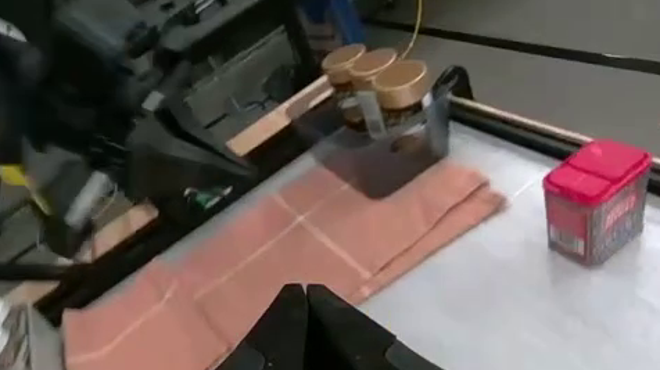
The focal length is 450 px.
Q: For a two-finger grasp, how wide is the red-lidded spice jar located at (x=595, y=201)?
A: 78 mm or so.
